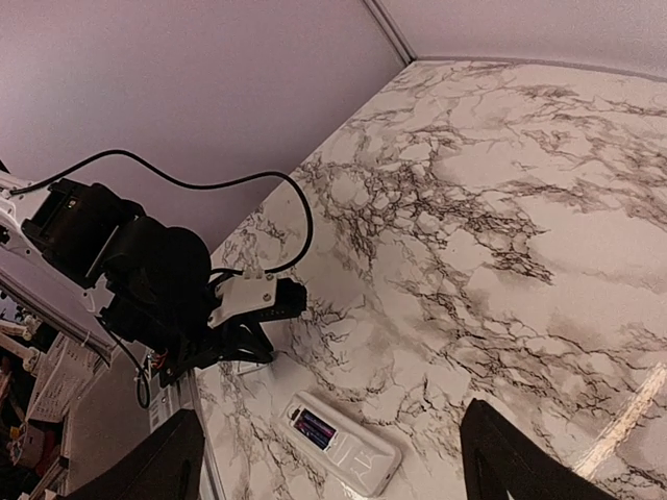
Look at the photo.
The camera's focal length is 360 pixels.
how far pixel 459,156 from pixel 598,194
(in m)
About 0.193 metres, straight-line.
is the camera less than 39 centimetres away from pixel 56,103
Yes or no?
No
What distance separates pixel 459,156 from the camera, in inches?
Looks like 16.9 inches.
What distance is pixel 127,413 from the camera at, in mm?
Looks like 540 millimetres.
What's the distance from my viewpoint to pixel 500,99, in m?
About 0.445 metres from the camera.
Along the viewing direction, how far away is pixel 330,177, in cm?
59.8 centimetres.
